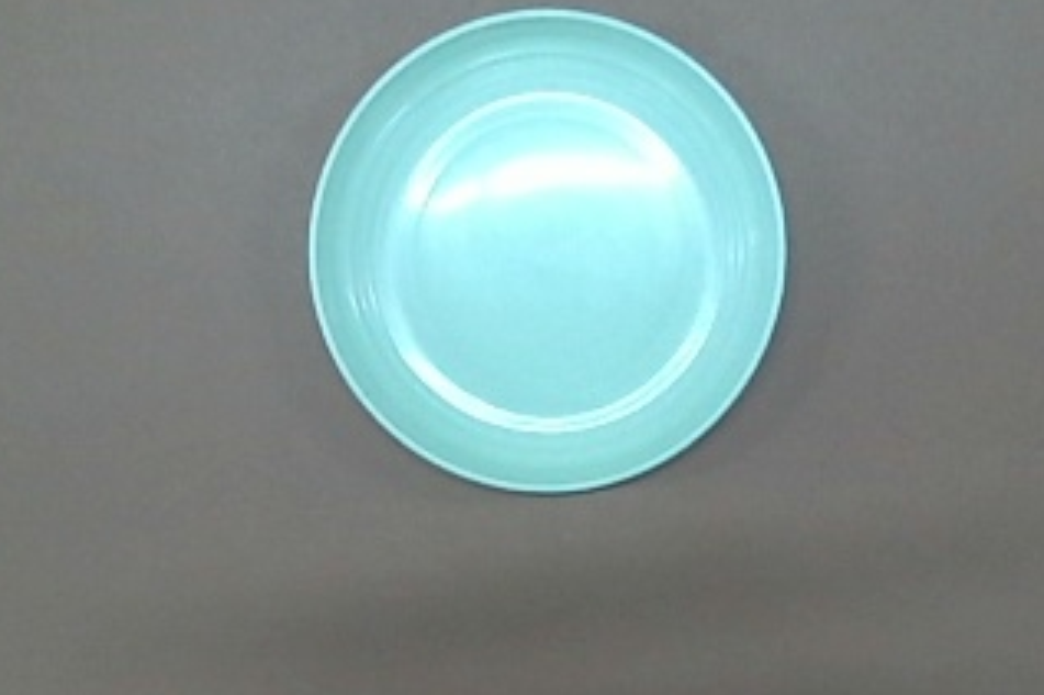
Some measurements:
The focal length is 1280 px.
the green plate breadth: 0.198 metres
